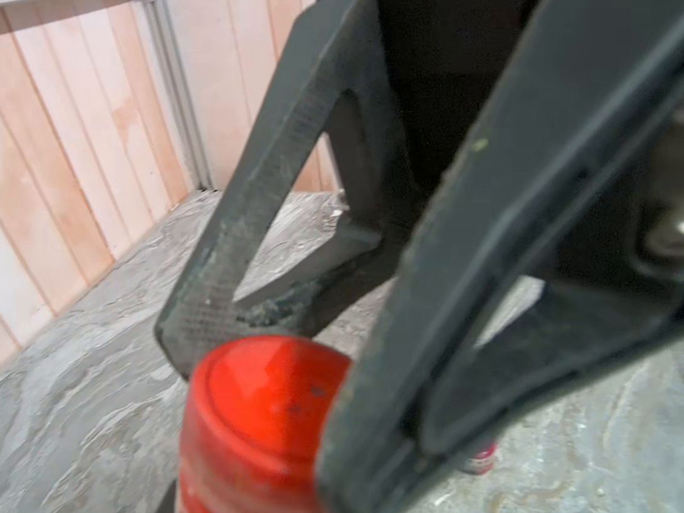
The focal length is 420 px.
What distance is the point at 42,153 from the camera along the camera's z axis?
0.494m

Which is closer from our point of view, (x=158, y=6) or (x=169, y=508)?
(x=169, y=508)

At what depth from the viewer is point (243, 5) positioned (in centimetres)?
64.4

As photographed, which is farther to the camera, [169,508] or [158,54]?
[158,54]

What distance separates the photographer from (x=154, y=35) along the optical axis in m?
0.670

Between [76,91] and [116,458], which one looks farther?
[76,91]

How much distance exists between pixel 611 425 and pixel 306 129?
374 millimetres

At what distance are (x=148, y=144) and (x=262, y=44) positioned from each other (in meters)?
0.249

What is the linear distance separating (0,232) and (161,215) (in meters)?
0.289

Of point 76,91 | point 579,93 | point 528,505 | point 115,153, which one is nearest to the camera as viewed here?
point 579,93

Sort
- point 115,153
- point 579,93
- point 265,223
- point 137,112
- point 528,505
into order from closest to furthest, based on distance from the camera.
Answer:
1. point 579,93
2. point 265,223
3. point 528,505
4. point 115,153
5. point 137,112

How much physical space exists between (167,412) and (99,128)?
16.80 inches

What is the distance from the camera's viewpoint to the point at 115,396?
1.321 feet

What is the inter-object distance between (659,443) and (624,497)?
0.178 ft

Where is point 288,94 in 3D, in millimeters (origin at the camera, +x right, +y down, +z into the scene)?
(-11, -29, 79)

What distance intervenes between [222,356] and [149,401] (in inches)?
15.42

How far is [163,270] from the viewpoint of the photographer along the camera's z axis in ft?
1.885

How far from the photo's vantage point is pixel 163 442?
1.178 feet

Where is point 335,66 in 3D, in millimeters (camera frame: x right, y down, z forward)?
(-2, -34, 82)

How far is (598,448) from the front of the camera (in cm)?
34.6

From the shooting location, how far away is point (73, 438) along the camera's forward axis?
36.3 centimetres

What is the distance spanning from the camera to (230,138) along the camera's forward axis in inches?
30.22

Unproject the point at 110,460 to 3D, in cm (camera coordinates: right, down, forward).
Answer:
(-20.8, 17.2, 34.5)
